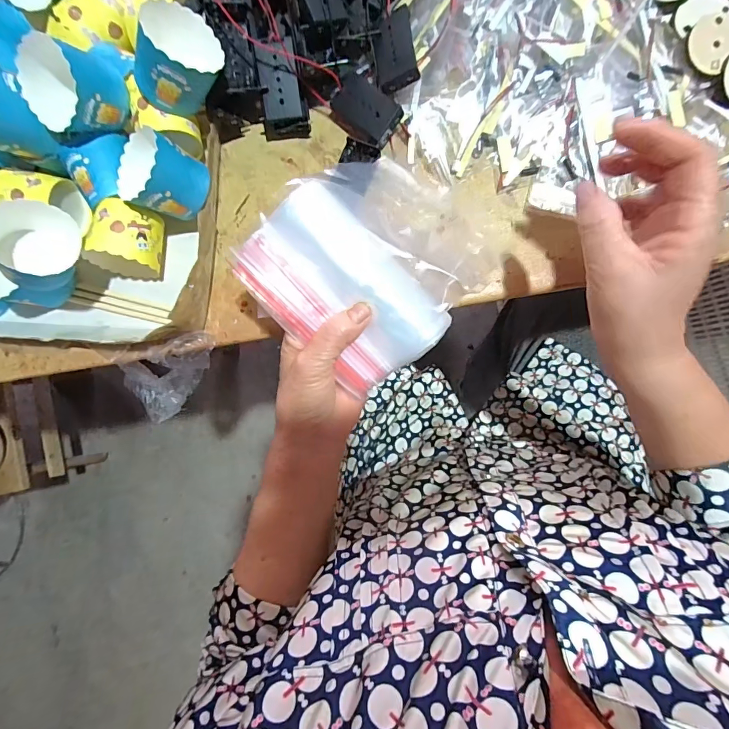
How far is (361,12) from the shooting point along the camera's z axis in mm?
334

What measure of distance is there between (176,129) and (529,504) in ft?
1.296

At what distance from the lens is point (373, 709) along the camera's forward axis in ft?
0.595

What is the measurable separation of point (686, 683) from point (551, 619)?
0.051 m

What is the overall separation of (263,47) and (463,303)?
0.846 feet

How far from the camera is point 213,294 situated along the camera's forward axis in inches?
14.14

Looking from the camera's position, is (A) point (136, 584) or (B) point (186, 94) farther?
(A) point (136, 584)

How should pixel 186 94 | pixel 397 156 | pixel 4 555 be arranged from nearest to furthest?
pixel 186 94
pixel 397 156
pixel 4 555

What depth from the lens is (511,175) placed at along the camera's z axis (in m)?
0.334

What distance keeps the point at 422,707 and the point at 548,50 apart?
43.4 centimetres

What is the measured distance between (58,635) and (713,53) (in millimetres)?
1662

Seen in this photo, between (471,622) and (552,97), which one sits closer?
(471,622)

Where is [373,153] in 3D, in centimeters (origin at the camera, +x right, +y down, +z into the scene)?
(0.8, -18.1, 34.3)

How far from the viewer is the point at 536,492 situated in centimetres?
29.8

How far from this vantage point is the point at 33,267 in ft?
0.971

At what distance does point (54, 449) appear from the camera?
38.91 inches

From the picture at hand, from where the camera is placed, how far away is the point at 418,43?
329 mm

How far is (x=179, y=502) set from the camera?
43.74 inches

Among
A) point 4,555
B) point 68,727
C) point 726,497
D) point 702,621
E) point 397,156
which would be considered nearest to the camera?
point 702,621

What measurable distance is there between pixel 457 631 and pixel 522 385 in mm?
349

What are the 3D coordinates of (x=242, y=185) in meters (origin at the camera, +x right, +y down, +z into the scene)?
(-0.112, -0.164, 0.365)

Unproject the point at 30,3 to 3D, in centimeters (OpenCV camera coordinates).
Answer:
(-28.4, -30.7, 34.0)
